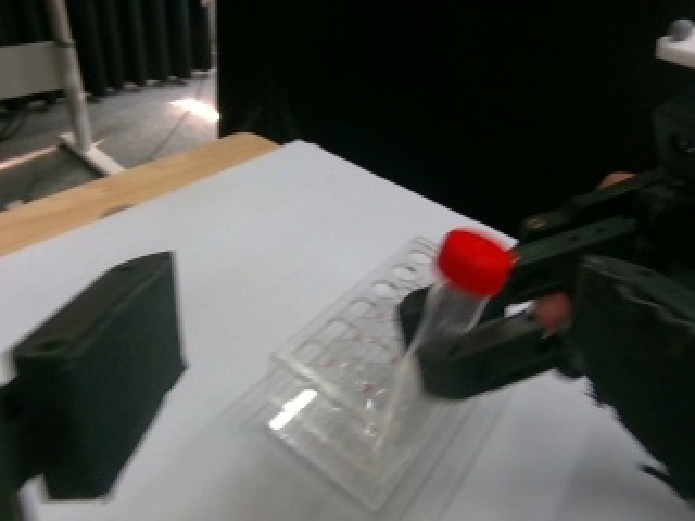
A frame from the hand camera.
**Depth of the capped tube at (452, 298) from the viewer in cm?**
14.0

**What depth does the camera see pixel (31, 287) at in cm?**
34.8

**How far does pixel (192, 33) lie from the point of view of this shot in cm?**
230.3

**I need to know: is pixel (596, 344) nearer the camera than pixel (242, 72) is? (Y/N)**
Y

